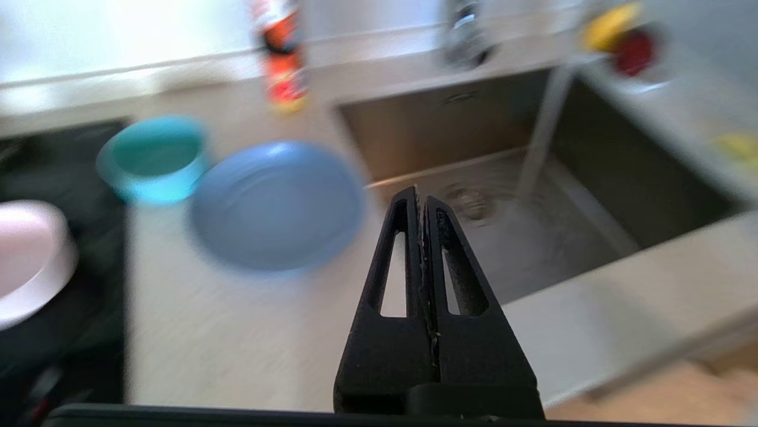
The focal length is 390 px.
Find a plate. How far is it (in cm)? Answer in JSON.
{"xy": [276, 205], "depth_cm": 49.9}
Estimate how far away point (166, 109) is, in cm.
61.0
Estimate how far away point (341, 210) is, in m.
0.48
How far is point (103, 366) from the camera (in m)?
0.36
